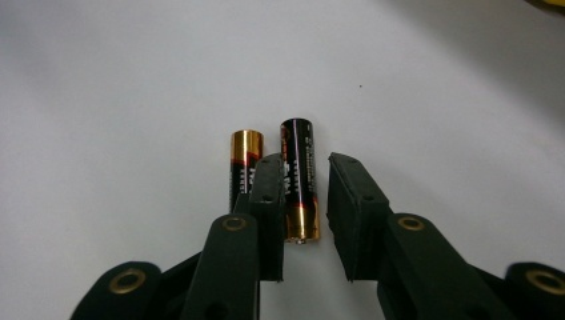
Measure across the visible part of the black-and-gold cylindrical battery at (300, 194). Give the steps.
Physical size: about 4.1 cm
Opposite edges: (296, 118), (303, 241)
Size in the image = sqrt((303 - 296)^2 + (241 - 118)^2) = 123 px
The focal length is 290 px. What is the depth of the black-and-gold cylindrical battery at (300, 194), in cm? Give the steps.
Depth = focal length * physical size / size in the image = 290 * 4.1 / 123 = 9.7 cm
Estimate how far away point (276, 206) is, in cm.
7.3
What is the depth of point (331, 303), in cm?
10.6
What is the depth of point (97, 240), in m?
0.12
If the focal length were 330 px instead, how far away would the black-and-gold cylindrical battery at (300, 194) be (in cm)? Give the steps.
Depth = focal length * physical size / size in the image = 330 * 4.1 / 123 = 11.0 cm
